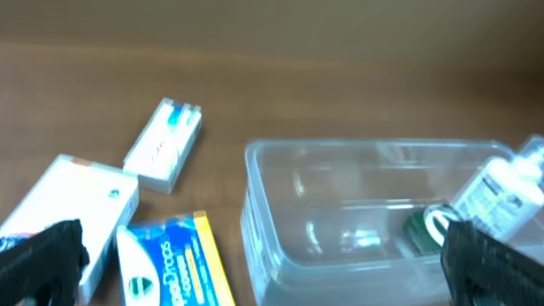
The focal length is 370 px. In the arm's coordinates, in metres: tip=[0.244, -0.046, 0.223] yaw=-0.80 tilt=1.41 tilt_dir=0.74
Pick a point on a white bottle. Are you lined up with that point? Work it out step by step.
White bottle: pixel (498, 201)
Where the gripper would land if lowered straight down: below the image
Error right in the image: about 0.277 m
Error up in the image: about 0.194 m
Image right, in the arm's axes = (cos(yaw), sin(yaw)) = (cos(-0.80), sin(-0.80)) = (0.697, -0.717)
Image up, in the arm's axes = (-sin(yaw), cos(yaw)) = (0.717, 0.697)
Move = error right * image right + error up * image up = 0.277 * (0.697, -0.717) + 0.194 * (0.717, 0.697) = (0.332, -0.063) m
Target = tip + move = (0.244, -0.046) + (0.332, -0.063) = (0.576, -0.109) m
Distance to move = sqrt(0.332^2 + (-0.063)^2) = 0.338 m
Lined up (within 0.02 m)? 0.338 >= 0.02, so no
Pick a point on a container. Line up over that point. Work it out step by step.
Container: pixel (337, 190)
Where the gripper would land if lowered straight down: below the image
Error right in the image: about 0.130 m
Error up in the image: about 0.230 m
Image right, in the arm's axes = (cos(yaw), sin(yaw)) = (cos(-0.80), sin(-0.80)) = (0.697, -0.717)
Image up, in the arm's axes = (-sin(yaw), cos(yaw)) = (0.717, 0.697)
Move = error right * image right + error up * image up = 0.130 * (0.697, -0.717) + 0.230 * (0.717, 0.697) = (0.256, 0.067) m
Target = tip + move = (0.244, -0.046) + (0.256, 0.067) = (0.500, 0.021) m
Distance to move = sqrt(0.256^2 + 0.067^2) = 0.265 m
Lined up already (within 0.02 m)? 0.265 >= 0.02, so no
